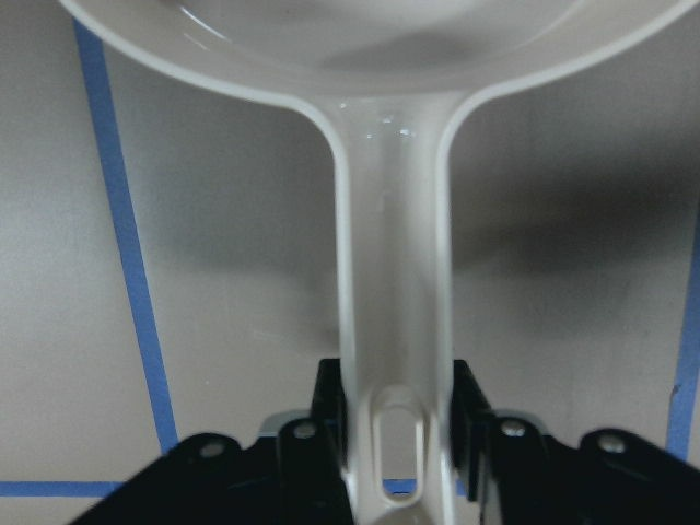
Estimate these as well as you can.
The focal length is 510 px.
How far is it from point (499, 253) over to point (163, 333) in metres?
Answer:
0.151 m
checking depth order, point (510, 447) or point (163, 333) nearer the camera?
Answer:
Point (510, 447)
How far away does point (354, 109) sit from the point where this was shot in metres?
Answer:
0.160 m
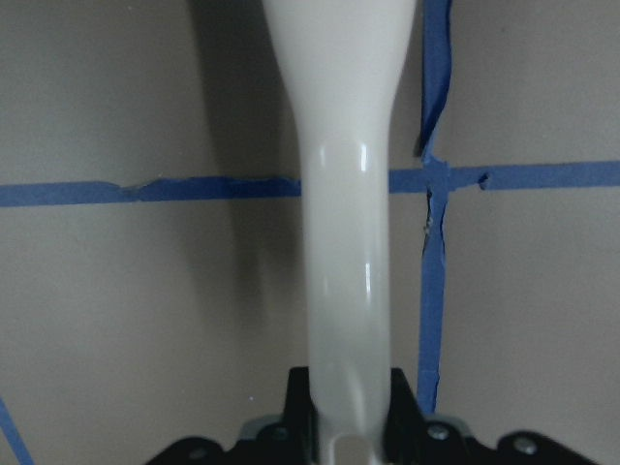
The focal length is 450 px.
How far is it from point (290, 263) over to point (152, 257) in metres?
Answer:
0.062 m
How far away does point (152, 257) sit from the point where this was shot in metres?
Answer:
0.201 m
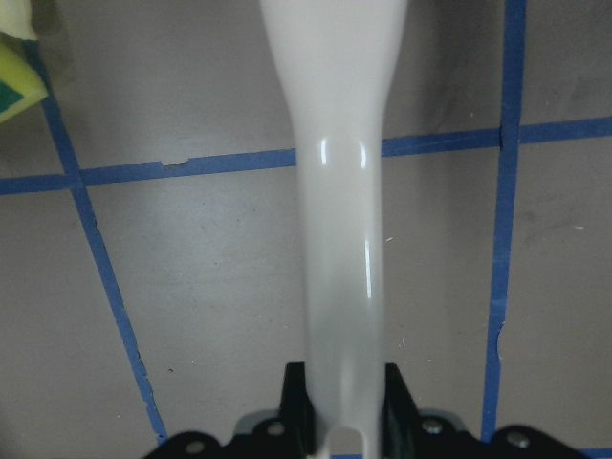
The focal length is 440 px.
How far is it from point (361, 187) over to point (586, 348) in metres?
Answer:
0.252 m
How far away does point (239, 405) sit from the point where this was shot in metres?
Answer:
0.324 m
